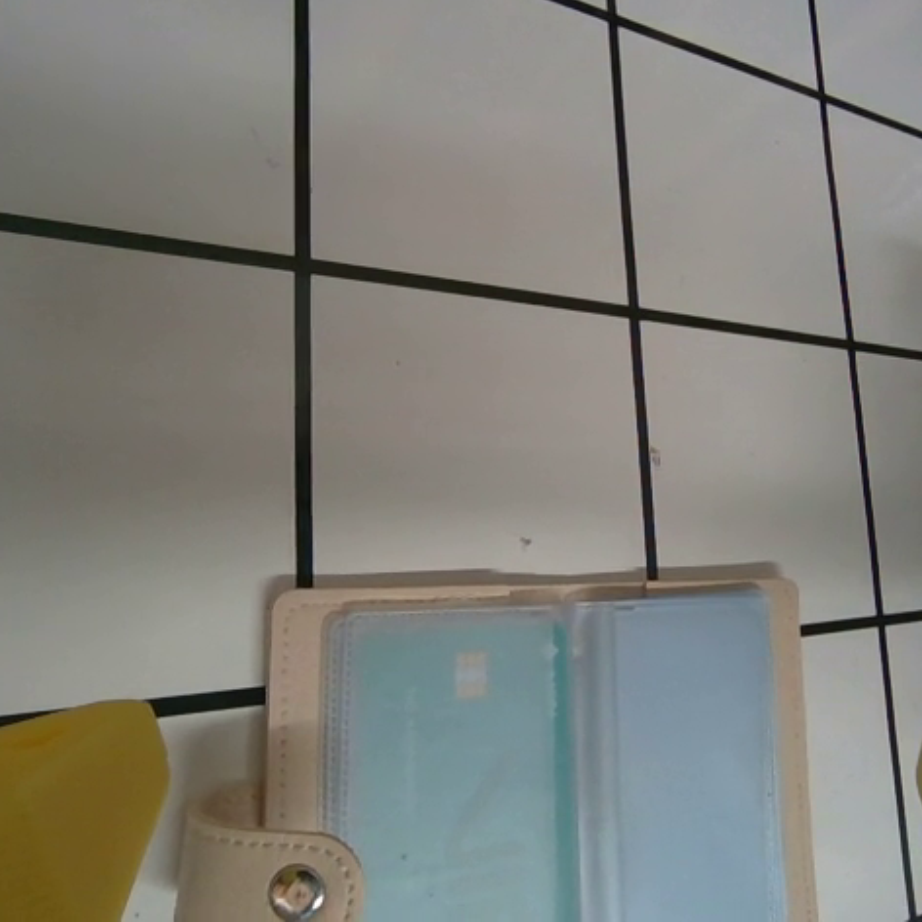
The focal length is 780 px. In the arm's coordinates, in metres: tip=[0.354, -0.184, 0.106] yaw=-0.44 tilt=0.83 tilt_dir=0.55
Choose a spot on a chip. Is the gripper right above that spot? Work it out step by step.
Chip: pixel (471, 674)
Spot straight below the gripper: (328, 685)
Error right in the picture ≈ 0.034 m
Error up in the picture ≈ 0.001 m
Picture right, in the arm's axes = (cos(yaw), sin(yaw)) = (cos(-0.44), sin(-0.44)) = (0.905, -0.426)
Picture up, in the arm's axes = (-sin(yaw), cos(yaw)) = (0.426, 0.905)
Move = error right × picture right + error up × picture up = 0.034 × (0.905, -0.426) + 0.001 × (0.426, 0.905) = (0.031, -0.014) m
New position = tip + move = (0.354, -0.184) + (0.031, -0.014) = (0.385, -0.198) m
Length of the move = √(0.031² + (-0.014)²) = 0.034 m
Lined up (within 0.02 m)? 0.034 ≥ 0.02, so no
